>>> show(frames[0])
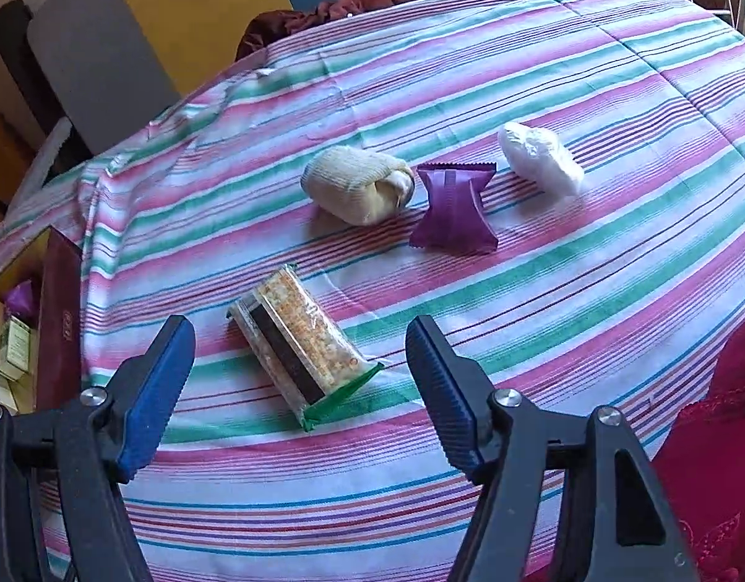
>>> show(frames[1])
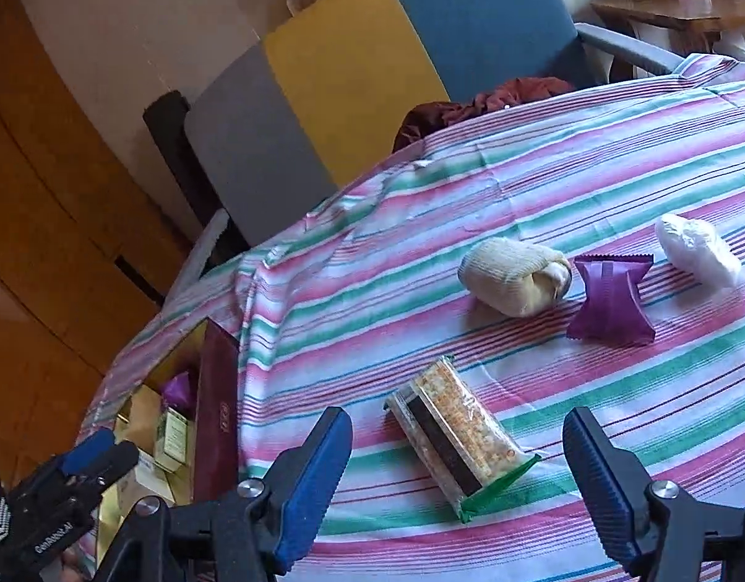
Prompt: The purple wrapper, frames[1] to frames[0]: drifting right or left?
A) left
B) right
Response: A)

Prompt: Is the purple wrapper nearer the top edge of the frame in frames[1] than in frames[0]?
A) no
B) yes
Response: A)

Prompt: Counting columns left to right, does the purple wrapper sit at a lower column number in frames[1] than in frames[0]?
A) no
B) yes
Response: A)

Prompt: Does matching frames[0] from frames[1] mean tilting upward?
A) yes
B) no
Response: B)

